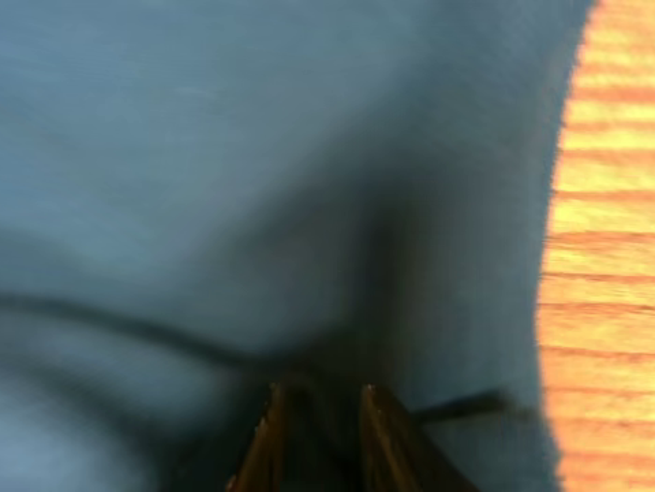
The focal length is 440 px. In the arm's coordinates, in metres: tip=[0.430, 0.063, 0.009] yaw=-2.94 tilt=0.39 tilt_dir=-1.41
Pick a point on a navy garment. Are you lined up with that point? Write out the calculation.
Navy garment: at (161, 155)
Going straight down, the gripper lands at: (318, 376)
Offset right in the picture ≈ -0.041 m
Offset up in the picture ≈ 0.056 m
Picture right, in the arm's axes = (cos(yaw), sin(yaw)) = (cos(-2.94), sin(-2.94)) = (-0.980, -0.200)
Picture up, in the arm's axes = (-sin(yaw), cos(yaw)) = (0.200, -0.980)
Move = offset right · picture right + offset up · picture up = -0.041 · (-0.980, -0.200) + 0.056 · (0.200, -0.980) = (0.051, -0.047) m
Goal = tip + move = (0.430, 0.063) + (0.051, -0.047) = (0.481, 0.016) m
Distance to move = √(0.051² + (-0.047)²) = 0.069 m
Lined up (within 0.02 m)? 0.069 ≥ 0.02, so no
